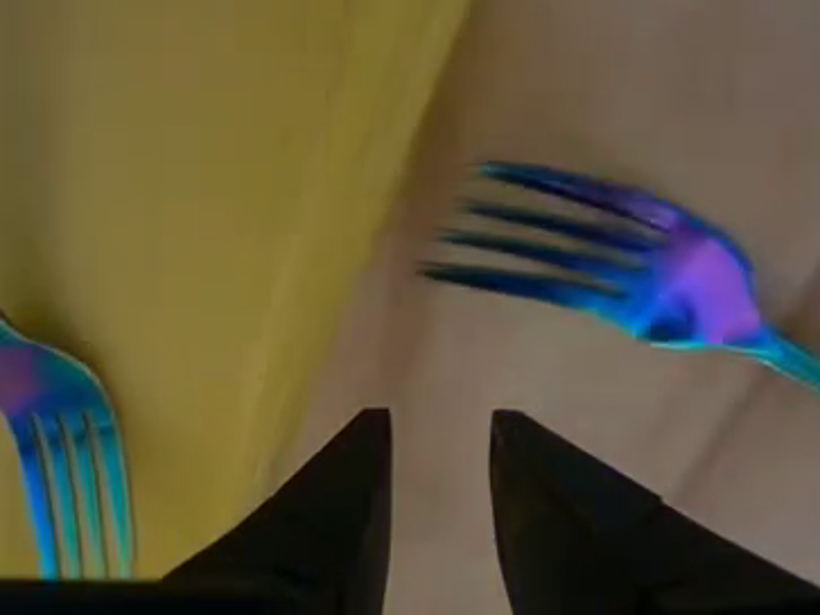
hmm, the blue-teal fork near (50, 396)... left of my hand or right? left
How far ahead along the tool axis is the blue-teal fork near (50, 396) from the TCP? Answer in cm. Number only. 3.8
